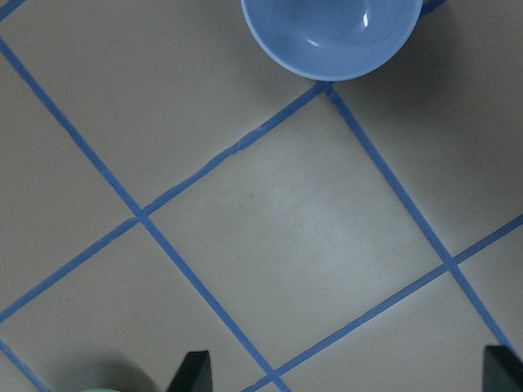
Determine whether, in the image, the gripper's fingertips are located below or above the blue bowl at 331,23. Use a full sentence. In the image, the gripper's fingertips are below the blue bowl at 331,23.
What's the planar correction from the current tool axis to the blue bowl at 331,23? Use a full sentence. It's 6 mm right and 193 mm up in the gripper's frame.
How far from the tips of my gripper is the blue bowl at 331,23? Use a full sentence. The blue bowl at 331,23 sits 345 mm from the gripper's fingertips.
